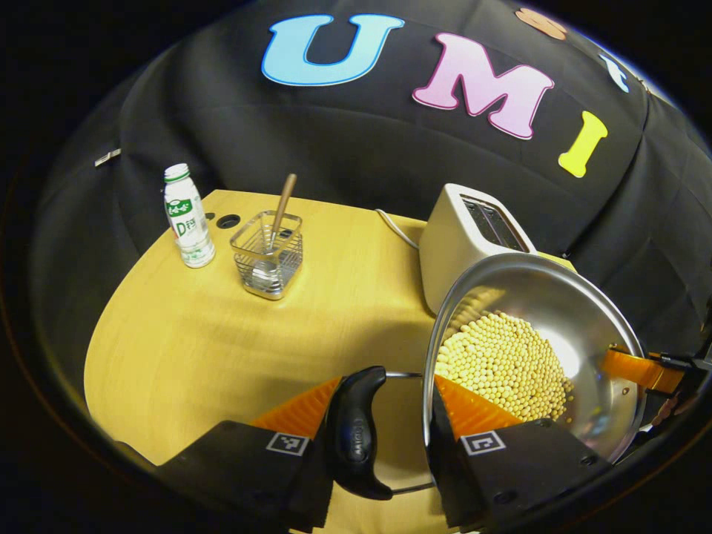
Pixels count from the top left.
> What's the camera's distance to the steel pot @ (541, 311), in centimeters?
approx. 19.9 cm
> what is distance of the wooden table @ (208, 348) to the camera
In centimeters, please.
approx. 26.5 cm
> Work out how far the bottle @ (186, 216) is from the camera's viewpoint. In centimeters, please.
approx. 29.3 cm
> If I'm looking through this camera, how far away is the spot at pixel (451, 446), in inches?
approx. 2.2 in
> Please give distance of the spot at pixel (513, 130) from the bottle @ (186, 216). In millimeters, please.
approx. 789 mm
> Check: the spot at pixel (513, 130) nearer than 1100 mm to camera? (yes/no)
yes
